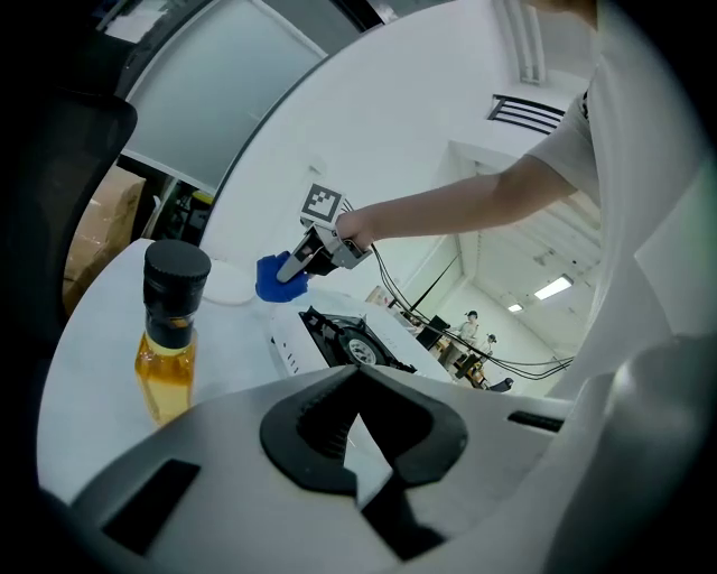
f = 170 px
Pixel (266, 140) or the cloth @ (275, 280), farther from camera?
pixel (266, 140)
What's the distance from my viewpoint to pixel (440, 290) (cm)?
approx. 442 cm
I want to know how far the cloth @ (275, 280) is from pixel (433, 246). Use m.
approx. 2.37 m
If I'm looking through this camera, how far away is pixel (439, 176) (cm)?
approx. 147 cm
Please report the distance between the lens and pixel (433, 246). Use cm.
approx. 224 cm
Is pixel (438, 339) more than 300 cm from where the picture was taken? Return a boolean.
true
